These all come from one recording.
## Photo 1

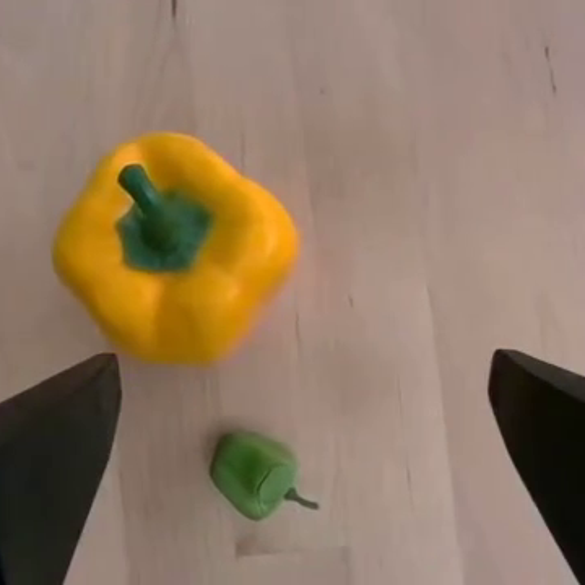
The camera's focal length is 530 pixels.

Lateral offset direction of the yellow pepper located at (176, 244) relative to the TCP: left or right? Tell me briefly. For alignment with the yellow pepper located at (176, 244), the direction of travel is left.
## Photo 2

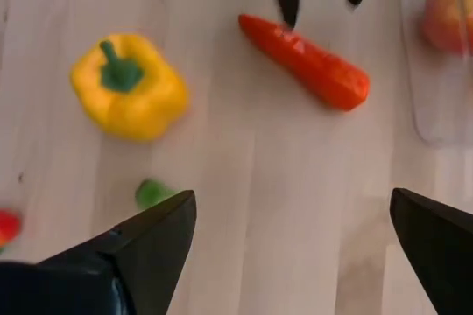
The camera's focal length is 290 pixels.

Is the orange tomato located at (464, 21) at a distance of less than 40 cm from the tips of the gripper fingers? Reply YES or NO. YES
